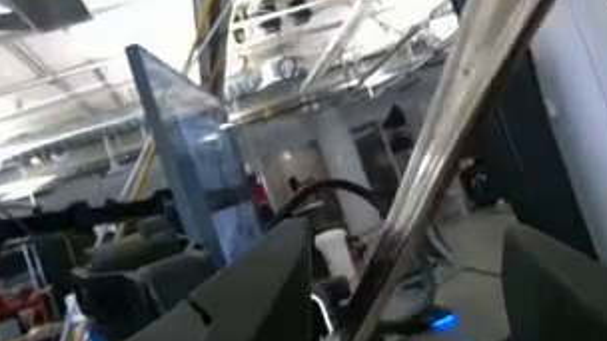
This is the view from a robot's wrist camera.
Point column 322, row 74 lies at roughly 5.37 m from the camera.
The camera sees point column 62, row 42 at a depth of 4.81 m.
Point column 598, row 82 sits 3.81 m from the camera.
Depth comparison of point column 384, row 16 and point column 548, row 330: the farther is point column 384, row 16.
The depth of point column 346, row 116 is 5.32 m.
